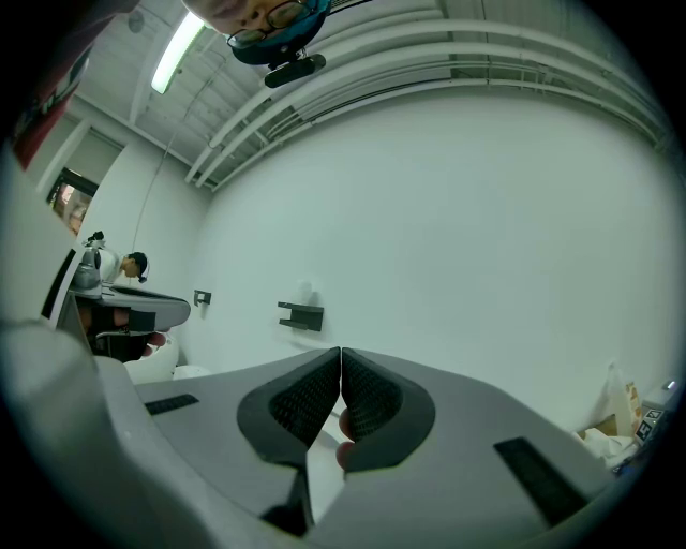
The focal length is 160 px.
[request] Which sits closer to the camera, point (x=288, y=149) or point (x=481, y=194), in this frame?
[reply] Point (x=481, y=194).
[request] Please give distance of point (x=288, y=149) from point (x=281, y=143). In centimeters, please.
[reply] Approx. 18.9 centimeters.
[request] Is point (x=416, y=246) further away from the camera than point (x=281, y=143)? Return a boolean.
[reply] False
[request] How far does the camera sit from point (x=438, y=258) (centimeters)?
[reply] Approx. 46.6 centimeters.
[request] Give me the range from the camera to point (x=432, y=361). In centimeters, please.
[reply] Approx. 39.3 centimeters.
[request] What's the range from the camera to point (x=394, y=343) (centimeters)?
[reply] Approx. 45.4 centimeters.
